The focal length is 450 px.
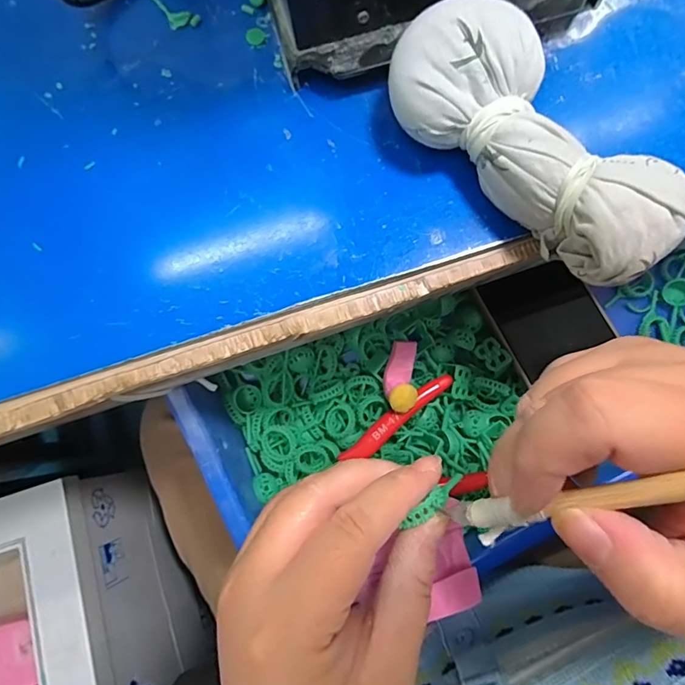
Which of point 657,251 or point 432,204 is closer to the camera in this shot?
point 657,251

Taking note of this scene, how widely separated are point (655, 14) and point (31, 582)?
1.707 feet

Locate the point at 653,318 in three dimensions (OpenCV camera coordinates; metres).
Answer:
(0.233, -0.018, 0.325)

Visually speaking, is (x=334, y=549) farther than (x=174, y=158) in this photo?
No

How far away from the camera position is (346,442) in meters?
0.31

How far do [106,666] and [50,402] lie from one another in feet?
0.81

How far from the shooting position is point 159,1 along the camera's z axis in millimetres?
235

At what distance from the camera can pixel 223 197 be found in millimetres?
215

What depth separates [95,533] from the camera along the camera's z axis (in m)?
0.38

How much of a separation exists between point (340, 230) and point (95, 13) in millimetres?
178

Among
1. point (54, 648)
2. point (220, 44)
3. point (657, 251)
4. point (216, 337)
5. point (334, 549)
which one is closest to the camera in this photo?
point (334, 549)

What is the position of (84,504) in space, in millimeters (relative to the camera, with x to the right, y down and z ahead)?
(-201, 126, 372)

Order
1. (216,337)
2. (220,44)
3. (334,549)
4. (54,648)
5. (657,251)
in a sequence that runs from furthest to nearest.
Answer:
(54,648), (220,44), (216,337), (657,251), (334,549)

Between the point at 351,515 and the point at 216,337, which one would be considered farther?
the point at 216,337

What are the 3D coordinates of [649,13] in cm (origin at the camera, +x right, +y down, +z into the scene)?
(15.6, -16.6, 21.5)

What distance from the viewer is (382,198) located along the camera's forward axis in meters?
0.21

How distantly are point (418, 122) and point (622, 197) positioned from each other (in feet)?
0.28

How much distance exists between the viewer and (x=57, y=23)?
239 millimetres

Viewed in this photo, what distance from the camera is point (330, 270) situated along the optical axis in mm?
204

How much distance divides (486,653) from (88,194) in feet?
0.99

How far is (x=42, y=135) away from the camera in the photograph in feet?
0.74

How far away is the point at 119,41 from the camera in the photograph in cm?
23.5

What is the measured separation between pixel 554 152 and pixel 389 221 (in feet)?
0.24
